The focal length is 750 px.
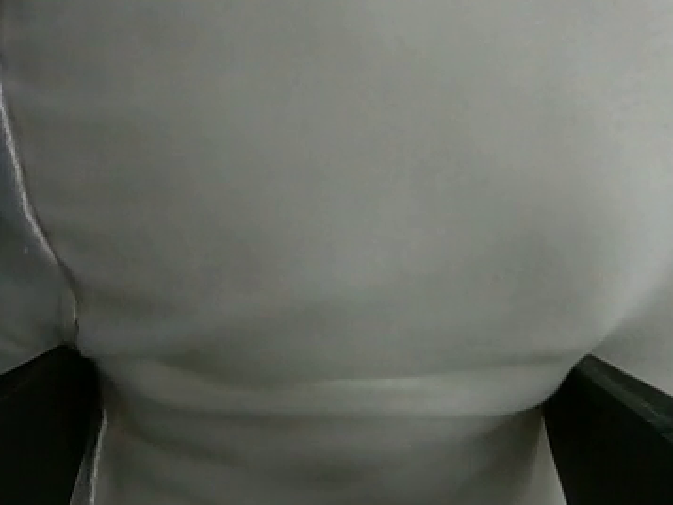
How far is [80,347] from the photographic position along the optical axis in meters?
0.120

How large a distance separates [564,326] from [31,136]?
0.293ft

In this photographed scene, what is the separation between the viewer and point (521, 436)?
0.428 ft

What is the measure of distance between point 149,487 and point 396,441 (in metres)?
0.043

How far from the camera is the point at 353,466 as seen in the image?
12.2cm

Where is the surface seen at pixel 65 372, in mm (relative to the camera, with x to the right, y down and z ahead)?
(-46, 20, 125)

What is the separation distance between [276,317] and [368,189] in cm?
2.4

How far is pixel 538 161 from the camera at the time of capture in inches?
4.53

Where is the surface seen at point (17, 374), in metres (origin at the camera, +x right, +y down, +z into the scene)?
(-0.052, 0.020, 0.120)

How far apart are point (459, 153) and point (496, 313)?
0.027 m

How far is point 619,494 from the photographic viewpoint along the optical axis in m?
0.110

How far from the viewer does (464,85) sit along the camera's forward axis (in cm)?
11.0

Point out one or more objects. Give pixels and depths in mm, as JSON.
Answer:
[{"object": "pillow", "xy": [379, 89], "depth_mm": 108}]

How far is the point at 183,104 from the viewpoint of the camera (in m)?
0.104

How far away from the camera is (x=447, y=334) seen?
0.120m
